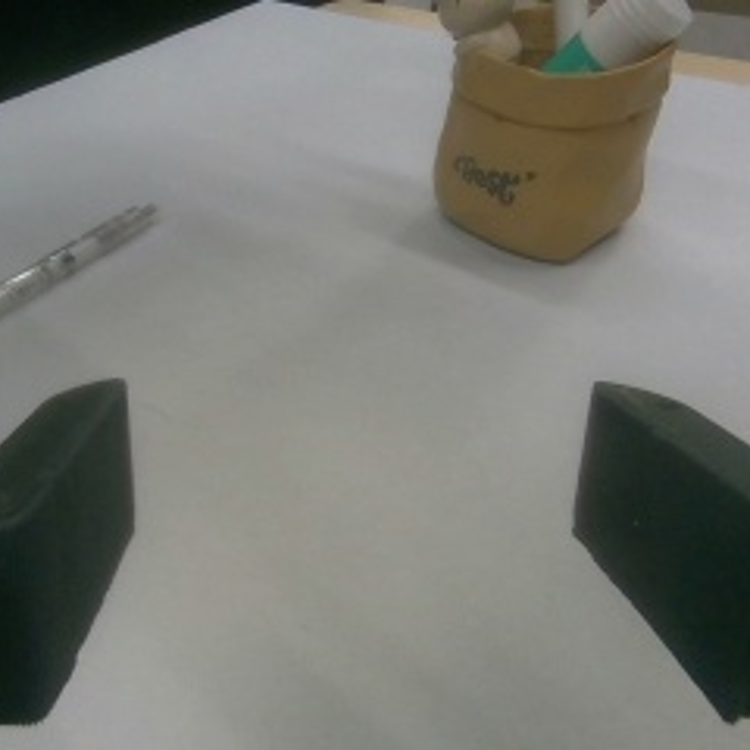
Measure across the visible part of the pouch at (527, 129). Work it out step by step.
Actual size ≈ 7.5 cm
Opposite edges: (448, 110), (642, 157)
Apparent size = √((642 − 448)² + (157 − 110)²) = 200 px
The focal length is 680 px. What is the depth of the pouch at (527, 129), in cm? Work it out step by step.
Distance = focal length × actual size / apparent size = 680 × 7.5 / 200 = 25.5 cm
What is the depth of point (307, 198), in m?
0.34
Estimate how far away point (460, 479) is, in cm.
20.4
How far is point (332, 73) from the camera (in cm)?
46.2
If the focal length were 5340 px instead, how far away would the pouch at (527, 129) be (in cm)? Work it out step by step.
Distance = focal length × actual size / apparent size = 5340 × 7.5 / 200 = 200.2 cm
